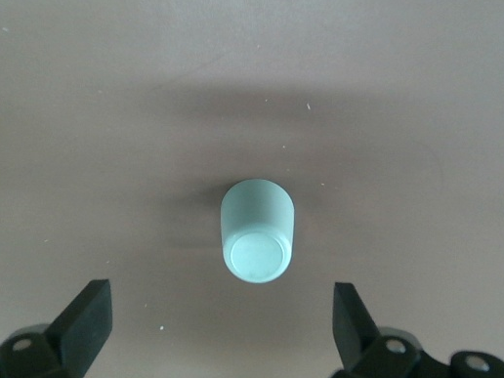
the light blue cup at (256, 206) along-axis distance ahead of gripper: 162 millimetres
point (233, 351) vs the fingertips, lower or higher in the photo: lower
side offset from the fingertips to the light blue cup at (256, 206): right by 16 millimetres
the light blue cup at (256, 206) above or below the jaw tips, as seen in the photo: above
